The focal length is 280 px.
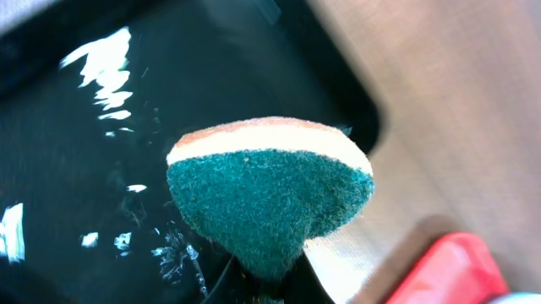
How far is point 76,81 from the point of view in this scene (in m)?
0.17

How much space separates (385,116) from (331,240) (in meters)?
0.13

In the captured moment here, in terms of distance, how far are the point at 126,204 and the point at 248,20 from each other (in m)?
0.16

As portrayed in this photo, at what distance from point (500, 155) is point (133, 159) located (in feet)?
1.30

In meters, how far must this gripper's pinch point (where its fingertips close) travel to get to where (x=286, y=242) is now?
0.03

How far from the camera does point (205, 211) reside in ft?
0.23

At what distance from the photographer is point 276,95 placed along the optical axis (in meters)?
0.22

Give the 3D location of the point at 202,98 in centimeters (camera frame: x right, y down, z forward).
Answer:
(-5.0, -4.0, 19.9)

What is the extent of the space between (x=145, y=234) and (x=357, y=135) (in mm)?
176

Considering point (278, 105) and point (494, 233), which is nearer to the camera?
point (278, 105)

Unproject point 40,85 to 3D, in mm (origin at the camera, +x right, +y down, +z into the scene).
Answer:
(-140, -41, 164)

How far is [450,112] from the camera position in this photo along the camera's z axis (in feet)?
0.97

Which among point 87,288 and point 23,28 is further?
point 87,288

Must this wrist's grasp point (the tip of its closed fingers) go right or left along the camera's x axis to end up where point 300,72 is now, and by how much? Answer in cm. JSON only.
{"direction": "right", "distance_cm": 2.5}

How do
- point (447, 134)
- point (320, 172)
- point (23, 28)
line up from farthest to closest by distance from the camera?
point (447, 134)
point (23, 28)
point (320, 172)

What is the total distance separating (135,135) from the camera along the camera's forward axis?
18.5 cm

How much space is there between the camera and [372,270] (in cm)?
26.3

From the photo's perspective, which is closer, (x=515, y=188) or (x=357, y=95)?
(x=357, y=95)

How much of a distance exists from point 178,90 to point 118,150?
0.187 feet

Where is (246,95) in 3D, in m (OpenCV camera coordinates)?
(-0.019, -0.044, 0.210)

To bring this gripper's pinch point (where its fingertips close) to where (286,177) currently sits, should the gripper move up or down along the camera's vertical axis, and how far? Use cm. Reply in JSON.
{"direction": "up", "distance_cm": 2.8}

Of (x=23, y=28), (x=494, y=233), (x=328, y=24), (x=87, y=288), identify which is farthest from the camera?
(x=494, y=233)

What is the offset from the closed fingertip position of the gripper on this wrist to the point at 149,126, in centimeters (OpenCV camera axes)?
(-8.3, -5.2, 9.2)

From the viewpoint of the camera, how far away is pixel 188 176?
6.7 centimetres

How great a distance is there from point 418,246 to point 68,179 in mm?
314

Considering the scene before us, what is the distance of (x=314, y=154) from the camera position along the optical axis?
0.06 m

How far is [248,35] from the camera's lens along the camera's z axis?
208 mm
